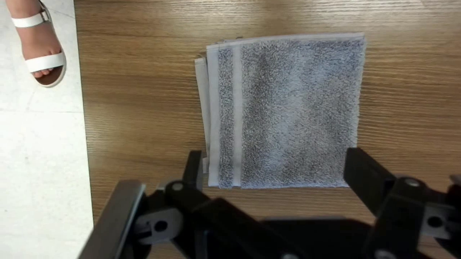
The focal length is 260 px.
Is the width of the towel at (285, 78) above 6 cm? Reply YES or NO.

YES

